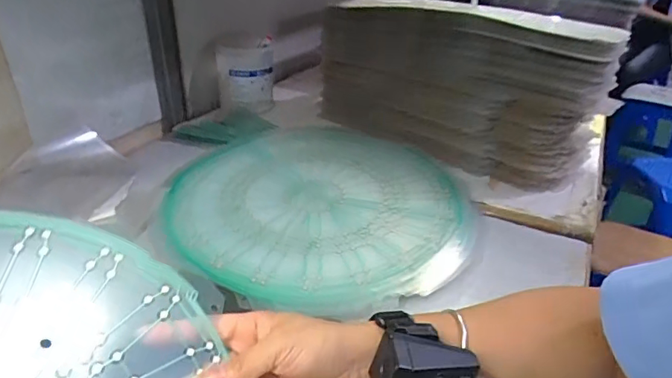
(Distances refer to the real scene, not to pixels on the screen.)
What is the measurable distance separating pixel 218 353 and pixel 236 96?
0.593m

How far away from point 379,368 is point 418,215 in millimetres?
280

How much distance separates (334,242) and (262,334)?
7.57 inches

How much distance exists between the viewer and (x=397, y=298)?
1.465ft

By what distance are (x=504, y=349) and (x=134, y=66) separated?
62.8cm

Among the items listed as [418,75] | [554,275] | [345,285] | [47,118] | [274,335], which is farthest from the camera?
[418,75]

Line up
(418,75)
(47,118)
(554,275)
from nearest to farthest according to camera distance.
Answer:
(554,275) < (47,118) < (418,75)

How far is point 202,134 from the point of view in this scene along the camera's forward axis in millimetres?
760

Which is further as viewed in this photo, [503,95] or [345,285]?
[503,95]

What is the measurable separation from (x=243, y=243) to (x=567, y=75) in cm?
42.3

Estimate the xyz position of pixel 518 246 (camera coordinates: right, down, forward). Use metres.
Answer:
(0.206, 0.065, 0.540)

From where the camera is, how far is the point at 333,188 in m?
0.610

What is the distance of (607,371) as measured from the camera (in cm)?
34.8

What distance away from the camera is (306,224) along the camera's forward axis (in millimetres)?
544

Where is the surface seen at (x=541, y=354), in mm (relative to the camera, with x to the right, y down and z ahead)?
(151, 121, 351)

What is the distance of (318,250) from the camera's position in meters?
0.506

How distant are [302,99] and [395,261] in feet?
1.961

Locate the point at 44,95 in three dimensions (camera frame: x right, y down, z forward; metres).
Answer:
(-0.360, -0.115, 0.591)

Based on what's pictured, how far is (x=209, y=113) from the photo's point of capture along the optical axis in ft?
2.891

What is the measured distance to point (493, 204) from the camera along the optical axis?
609 mm

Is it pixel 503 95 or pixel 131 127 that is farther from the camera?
pixel 131 127

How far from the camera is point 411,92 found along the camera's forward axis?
0.740m

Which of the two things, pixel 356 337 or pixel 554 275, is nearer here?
pixel 356 337
